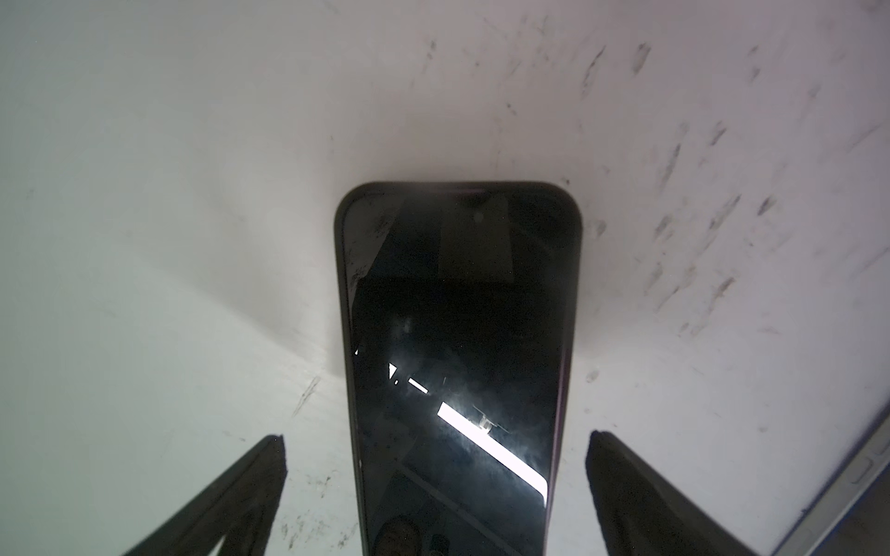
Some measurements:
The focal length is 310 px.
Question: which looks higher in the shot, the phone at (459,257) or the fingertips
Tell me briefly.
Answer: The phone at (459,257) is higher in the shot.

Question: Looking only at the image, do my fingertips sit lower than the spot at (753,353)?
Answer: Yes.

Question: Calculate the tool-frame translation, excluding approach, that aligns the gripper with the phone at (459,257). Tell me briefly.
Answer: About 6 mm to the right and 48 mm up.

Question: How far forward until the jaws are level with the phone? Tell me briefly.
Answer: Roughly 28 mm ahead of the tips.

